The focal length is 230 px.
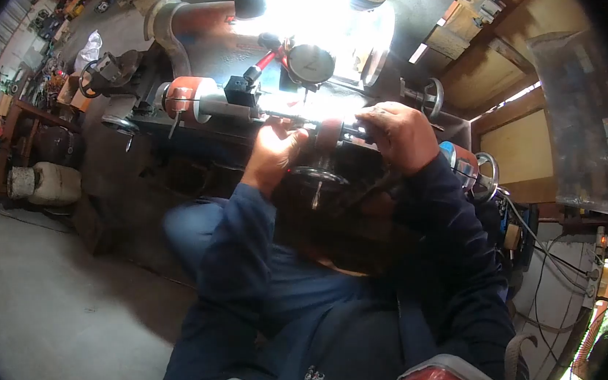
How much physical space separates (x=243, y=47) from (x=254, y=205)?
13.20 inches

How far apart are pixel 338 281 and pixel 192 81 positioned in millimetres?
457

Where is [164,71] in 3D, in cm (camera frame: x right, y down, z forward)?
(-41.1, -36.0, 51.0)

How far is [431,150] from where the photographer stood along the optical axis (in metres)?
0.259

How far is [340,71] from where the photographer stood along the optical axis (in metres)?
0.426

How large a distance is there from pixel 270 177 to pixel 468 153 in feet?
1.129

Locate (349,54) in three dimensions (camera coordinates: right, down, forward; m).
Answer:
(0.094, -0.270, 0.385)

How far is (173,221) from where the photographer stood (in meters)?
0.371

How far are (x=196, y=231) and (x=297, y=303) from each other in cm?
21.3

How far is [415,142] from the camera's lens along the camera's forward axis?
0.250 metres

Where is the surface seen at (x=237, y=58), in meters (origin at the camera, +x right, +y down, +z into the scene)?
(-0.146, -0.296, 0.427)

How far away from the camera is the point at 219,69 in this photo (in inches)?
18.06

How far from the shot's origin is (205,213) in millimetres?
386

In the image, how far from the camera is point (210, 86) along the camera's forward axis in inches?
13.16

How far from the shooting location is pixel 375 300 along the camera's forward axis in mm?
369

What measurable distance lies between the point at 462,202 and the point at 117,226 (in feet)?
4.638

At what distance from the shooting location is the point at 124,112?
447mm

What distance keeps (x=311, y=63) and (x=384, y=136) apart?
0.130m
